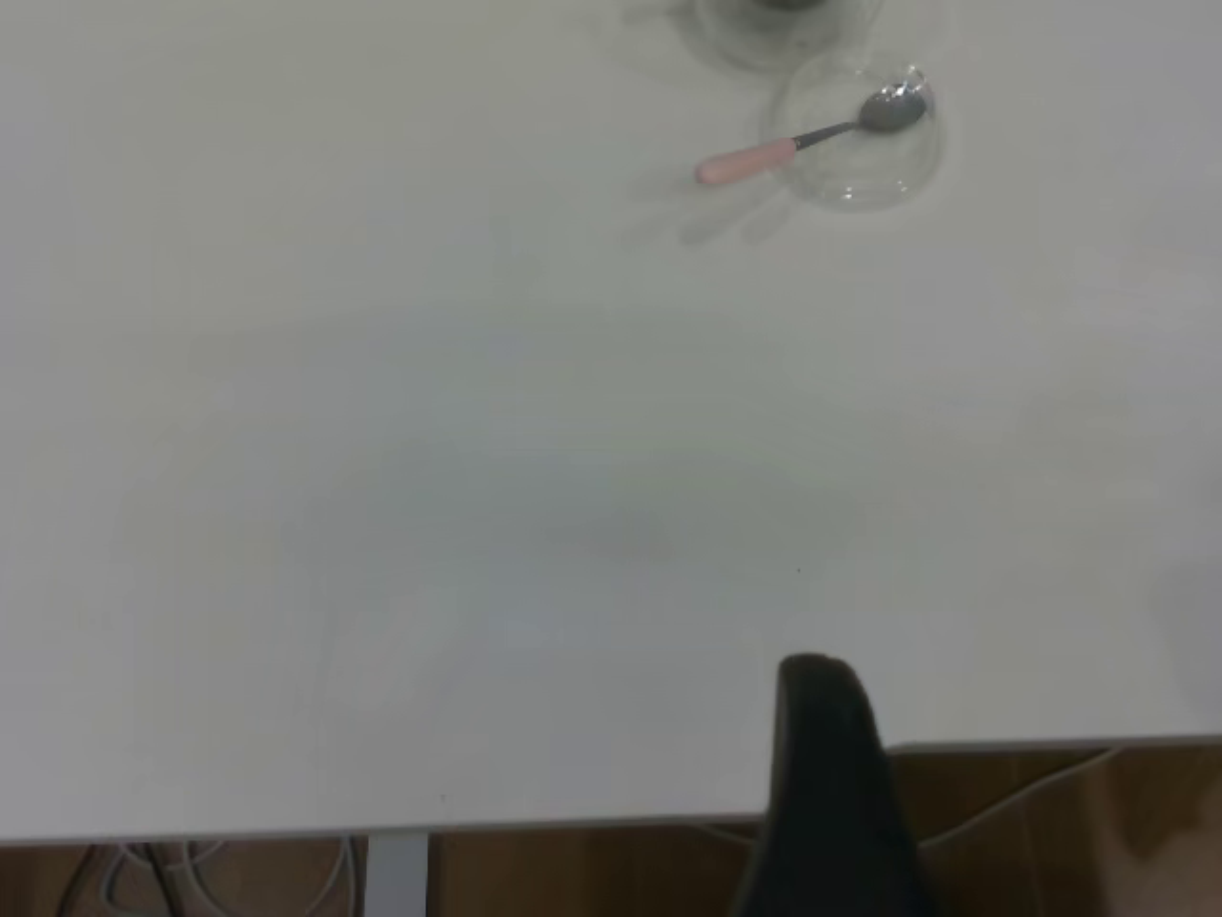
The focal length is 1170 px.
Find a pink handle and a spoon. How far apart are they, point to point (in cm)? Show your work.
Pink handle: at (732, 167), depth ≈ 57.5 cm
Spoon: at (892, 109), depth ≈ 59.0 cm
Offset in the image plane ≈ 8.8 cm
Depth offset = 59.0 - 57.5 = 1.5 cm
Straight-line distance = sqrt(offset in the image plane^2 + depth offset^2) = sqrt(8.8^2 + 1.5^2) = 8.9 cm
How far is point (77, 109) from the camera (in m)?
0.587
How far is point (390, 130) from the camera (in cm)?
58.4
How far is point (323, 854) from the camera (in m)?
1.167
